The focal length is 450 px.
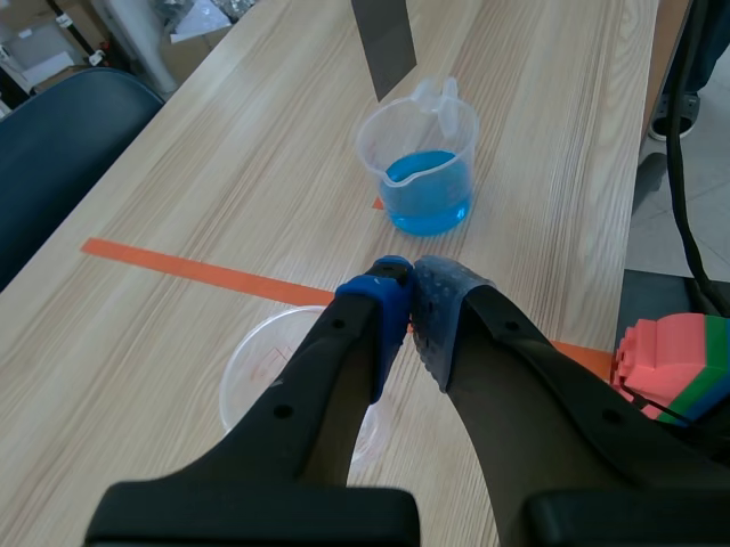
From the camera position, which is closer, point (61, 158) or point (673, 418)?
point (673, 418)

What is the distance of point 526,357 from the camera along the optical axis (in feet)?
0.227

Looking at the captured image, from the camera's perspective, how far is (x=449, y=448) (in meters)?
0.288

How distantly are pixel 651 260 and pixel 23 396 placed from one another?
1.266 metres

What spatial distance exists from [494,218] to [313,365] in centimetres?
34.2

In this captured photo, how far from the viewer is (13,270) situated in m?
0.570

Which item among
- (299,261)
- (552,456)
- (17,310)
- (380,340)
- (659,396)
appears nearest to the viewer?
(552,456)

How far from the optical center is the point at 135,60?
2192 mm

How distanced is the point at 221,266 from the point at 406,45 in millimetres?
266

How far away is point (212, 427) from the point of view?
33.8cm

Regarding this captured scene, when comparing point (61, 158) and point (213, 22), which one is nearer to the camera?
point (61, 158)

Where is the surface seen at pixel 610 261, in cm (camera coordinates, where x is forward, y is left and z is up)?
(33.4, -18.1, 1.5)

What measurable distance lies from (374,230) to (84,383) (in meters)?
0.291

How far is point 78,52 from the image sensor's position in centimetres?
191.1

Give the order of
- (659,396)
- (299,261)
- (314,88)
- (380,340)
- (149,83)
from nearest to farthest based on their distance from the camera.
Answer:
1. (380,340)
2. (659,396)
3. (299,261)
4. (314,88)
5. (149,83)

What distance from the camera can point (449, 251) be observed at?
1.230ft

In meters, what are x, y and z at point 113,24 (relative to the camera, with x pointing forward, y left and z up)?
(2.080, 1.197, 1.208)

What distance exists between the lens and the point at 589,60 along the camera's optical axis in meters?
0.468

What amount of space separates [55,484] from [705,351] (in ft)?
1.480

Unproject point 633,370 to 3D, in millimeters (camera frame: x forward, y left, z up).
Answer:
(259, -154, -52)

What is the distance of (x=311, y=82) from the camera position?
0.574 m

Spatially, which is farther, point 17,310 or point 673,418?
point 17,310

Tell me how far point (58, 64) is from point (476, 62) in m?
2.131
